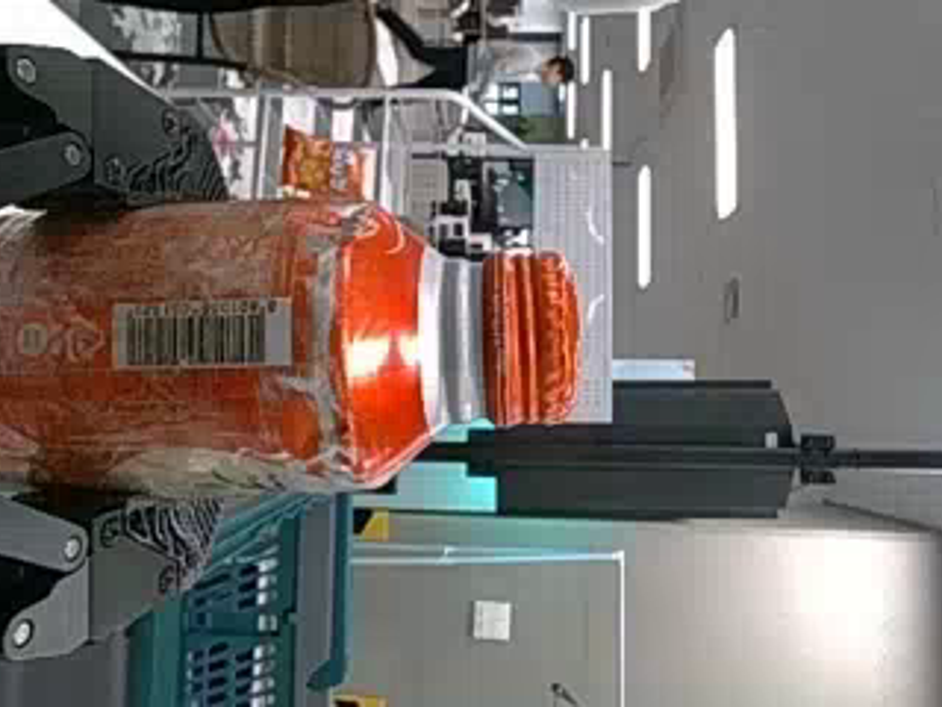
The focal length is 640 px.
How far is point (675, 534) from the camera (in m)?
2.185
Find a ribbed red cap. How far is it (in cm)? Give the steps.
Pixel: (534, 340)
Endpoints: (531, 251), (531, 422)
Apparent span = 422 - 251 = 171 px
Physical span ~ 3.8 cm
Distance from the camera = focal length * physical span / apparent span = 640 * 3.8 / 171 = 14.2 cm
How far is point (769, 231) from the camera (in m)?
3.673
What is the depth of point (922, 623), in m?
2.107
